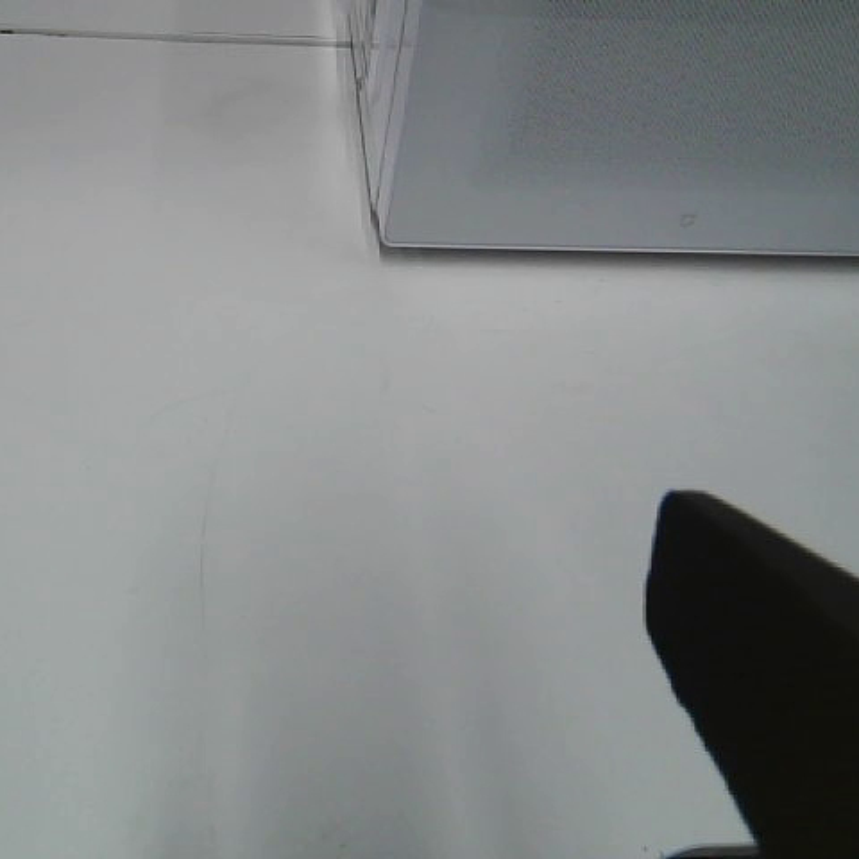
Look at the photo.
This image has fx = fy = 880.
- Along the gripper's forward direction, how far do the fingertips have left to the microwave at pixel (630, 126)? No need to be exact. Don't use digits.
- three hundred eighty-one millimetres
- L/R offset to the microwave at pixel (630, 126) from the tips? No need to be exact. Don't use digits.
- right by one hundred seventy-seven millimetres
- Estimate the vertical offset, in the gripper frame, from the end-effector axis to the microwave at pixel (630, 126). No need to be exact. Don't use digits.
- up by thirty-six millimetres
